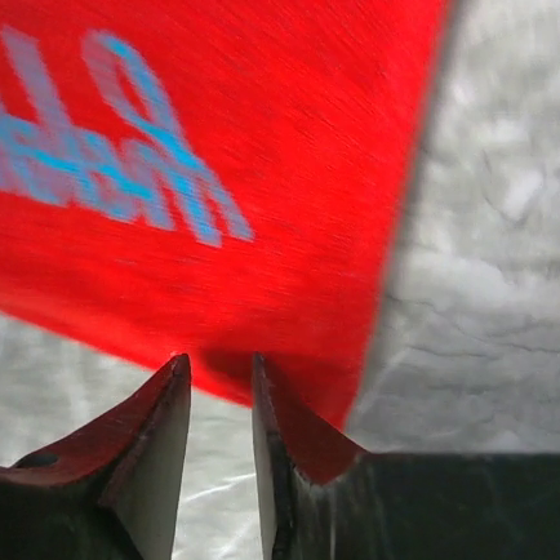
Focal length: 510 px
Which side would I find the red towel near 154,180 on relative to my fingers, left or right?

Left.

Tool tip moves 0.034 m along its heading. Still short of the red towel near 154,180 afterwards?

Yes.

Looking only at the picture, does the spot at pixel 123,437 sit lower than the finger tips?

Yes.

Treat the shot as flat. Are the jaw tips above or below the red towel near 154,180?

Below.

